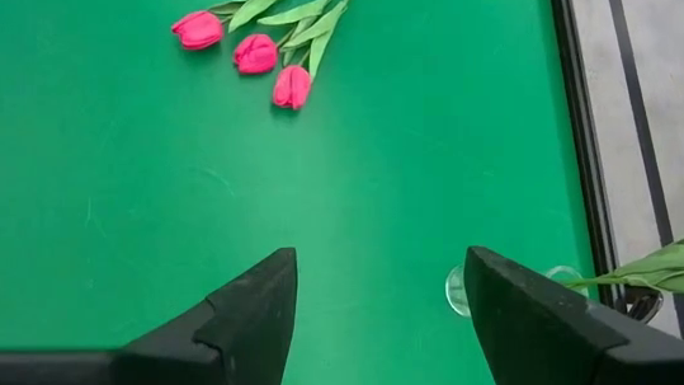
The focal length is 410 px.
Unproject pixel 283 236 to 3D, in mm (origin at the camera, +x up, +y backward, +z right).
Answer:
(-45, -417, -60)

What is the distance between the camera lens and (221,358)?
5.7cm

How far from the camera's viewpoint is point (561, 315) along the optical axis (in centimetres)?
6.8

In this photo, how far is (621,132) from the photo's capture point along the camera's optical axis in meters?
1.676

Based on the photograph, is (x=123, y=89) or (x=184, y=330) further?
(x=123, y=89)

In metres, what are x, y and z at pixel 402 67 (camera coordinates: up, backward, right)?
(0.151, -0.499, 0.074)

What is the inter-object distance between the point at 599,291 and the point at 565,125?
8.47 inches

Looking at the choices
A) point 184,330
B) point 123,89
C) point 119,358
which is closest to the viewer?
point 119,358

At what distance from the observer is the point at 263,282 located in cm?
8.1

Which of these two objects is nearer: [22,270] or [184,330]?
[184,330]

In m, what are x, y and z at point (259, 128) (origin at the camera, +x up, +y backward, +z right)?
(0.067, -0.436, -0.088)

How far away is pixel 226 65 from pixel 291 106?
86 millimetres

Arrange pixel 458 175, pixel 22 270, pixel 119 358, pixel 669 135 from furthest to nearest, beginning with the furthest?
pixel 669 135, pixel 458 175, pixel 22 270, pixel 119 358

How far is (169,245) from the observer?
15.29 inches

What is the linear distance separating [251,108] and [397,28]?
212 millimetres

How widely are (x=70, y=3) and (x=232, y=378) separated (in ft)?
1.629

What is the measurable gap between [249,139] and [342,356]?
0.241m

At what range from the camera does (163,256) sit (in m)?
0.385

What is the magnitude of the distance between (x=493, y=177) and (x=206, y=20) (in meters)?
0.361

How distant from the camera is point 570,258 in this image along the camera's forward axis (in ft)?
1.633

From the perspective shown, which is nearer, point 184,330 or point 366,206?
point 184,330

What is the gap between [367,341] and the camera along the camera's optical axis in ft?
1.361

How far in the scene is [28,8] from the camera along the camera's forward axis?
407 mm
